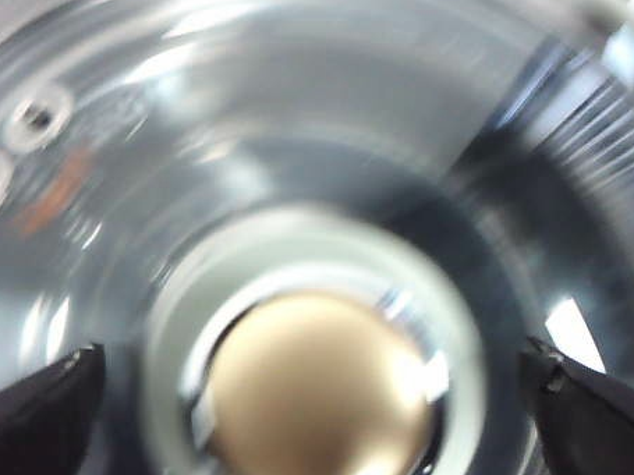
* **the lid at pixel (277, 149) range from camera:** 19.9 centimetres
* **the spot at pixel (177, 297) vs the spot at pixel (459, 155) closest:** the spot at pixel (177, 297)
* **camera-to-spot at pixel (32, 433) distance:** 10.3 centimetres
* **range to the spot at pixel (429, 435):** 12.0 centimetres
